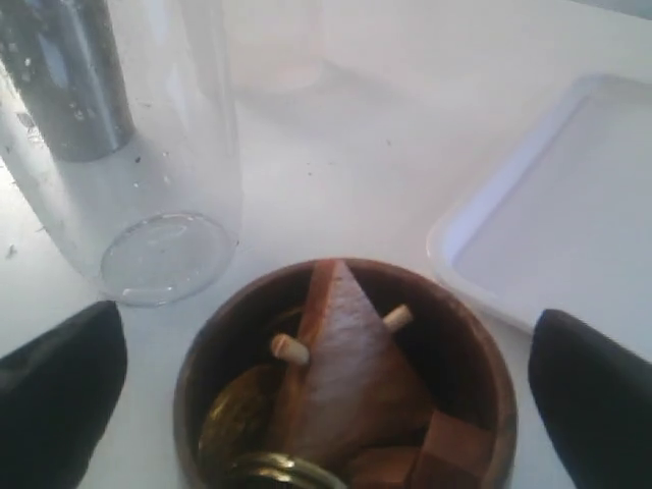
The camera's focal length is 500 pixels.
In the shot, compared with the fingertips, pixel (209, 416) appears lower.
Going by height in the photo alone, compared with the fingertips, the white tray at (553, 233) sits higher.
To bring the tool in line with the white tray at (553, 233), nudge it right.
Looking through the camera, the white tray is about 22.1 cm away.
